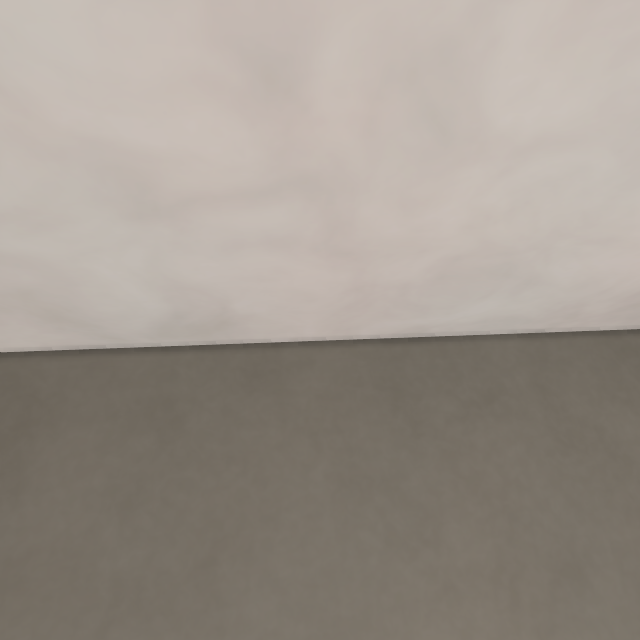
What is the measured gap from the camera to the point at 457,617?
1.490 meters

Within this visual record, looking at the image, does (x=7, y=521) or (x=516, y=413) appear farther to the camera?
(x=516, y=413)

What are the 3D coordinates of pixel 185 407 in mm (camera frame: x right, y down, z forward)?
(-515, 335, 1682)

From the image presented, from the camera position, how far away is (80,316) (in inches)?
58.16

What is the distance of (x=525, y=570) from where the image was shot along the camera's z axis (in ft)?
5.167

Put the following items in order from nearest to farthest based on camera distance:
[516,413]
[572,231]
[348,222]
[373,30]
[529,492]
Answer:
[373,30] → [348,222] → [572,231] → [529,492] → [516,413]

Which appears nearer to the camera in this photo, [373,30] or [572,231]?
[373,30]

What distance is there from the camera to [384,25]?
681 mm

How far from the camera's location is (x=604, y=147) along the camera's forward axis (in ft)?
3.157

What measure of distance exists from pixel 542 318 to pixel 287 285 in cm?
113.2

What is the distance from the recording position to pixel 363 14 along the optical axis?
0.664 meters

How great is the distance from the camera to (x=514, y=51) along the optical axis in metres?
0.739

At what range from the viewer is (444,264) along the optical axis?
1.366 meters

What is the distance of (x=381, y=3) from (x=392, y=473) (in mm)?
1471

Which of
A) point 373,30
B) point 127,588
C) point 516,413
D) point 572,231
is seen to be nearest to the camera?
point 373,30

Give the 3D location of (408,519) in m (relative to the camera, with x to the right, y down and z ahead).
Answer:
(0.323, 0.728, 1.603)

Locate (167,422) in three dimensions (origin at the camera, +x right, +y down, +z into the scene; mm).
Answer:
(-573, 385, 1651)

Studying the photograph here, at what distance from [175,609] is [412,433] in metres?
1.013

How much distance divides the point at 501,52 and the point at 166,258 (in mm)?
910

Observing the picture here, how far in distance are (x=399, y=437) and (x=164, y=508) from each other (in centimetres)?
89.7

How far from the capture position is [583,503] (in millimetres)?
1698

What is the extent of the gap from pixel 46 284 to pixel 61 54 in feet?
2.558

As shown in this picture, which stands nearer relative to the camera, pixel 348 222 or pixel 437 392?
pixel 348 222
